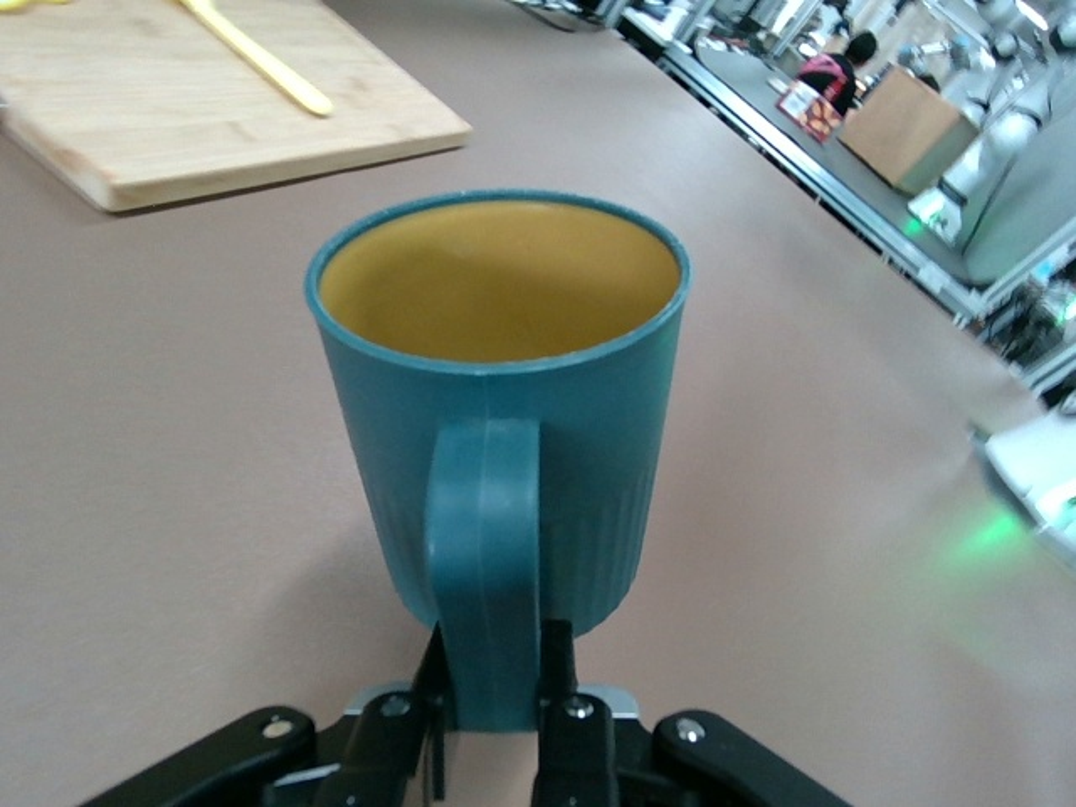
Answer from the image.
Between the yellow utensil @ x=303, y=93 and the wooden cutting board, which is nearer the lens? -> The wooden cutting board
